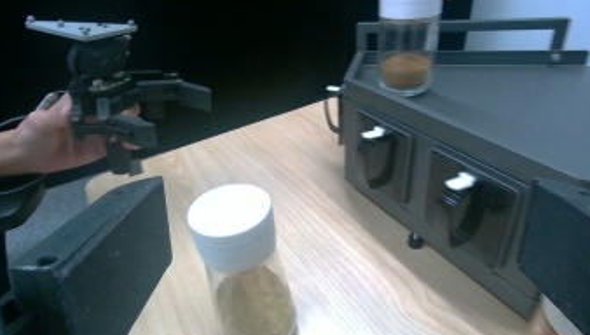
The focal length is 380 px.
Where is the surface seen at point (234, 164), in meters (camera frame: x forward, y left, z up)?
(0.595, 0.093, 0.004)

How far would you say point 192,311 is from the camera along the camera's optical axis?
0.36 metres

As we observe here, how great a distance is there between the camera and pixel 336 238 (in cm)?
42.5

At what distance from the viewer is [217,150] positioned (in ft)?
2.10

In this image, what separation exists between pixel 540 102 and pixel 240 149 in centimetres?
43.0

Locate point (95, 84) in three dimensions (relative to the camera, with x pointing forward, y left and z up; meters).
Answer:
(0.415, 0.215, 0.089)

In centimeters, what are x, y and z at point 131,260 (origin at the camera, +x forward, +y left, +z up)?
(8.1, 3.4, -2.0)

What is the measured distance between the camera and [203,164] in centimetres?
60.6

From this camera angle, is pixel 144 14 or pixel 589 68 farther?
pixel 144 14

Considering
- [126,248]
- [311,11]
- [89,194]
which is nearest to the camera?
[126,248]

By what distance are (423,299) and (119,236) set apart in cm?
32.4

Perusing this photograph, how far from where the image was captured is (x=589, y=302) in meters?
0.07

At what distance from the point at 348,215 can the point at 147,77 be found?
31.4 cm

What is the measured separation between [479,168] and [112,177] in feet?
1.74

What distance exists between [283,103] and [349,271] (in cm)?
145.4

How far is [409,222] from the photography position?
0.41 m

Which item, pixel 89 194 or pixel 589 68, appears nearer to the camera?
pixel 589 68

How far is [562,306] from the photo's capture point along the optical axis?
0.08m

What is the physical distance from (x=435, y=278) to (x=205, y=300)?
0.733ft

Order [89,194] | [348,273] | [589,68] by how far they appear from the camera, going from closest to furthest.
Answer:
[348,273] → [589,68] → [89,194]

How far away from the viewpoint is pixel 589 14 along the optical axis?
4.422ft

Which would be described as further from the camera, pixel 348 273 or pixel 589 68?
pixel 589 68

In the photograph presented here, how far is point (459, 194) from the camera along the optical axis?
27.9 cm
